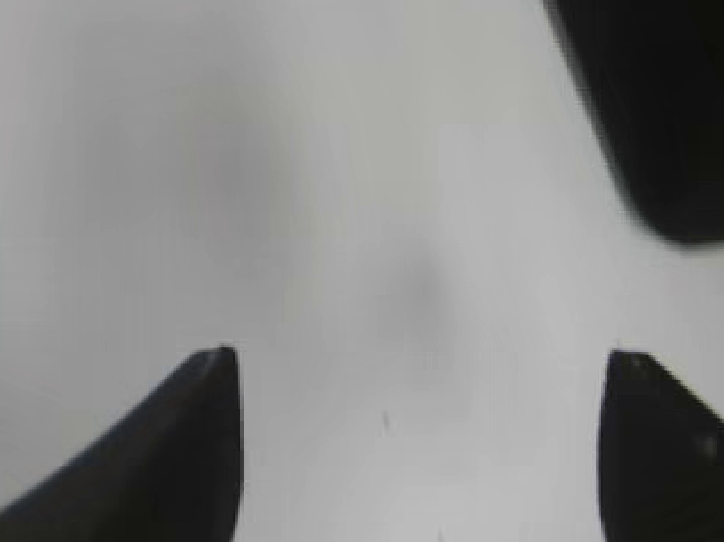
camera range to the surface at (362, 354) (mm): 234
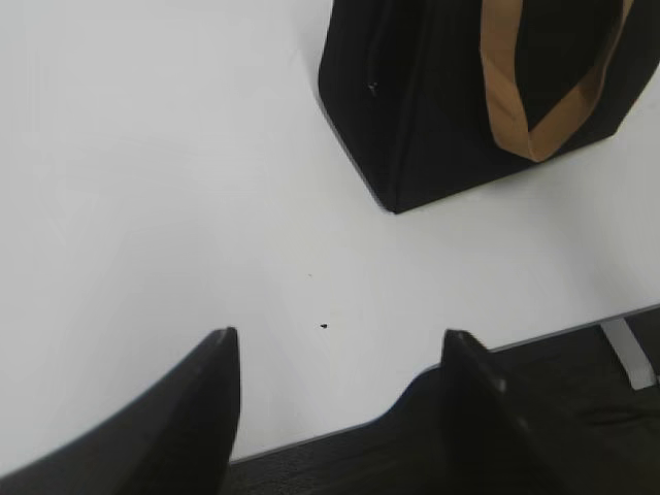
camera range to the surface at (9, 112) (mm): 462
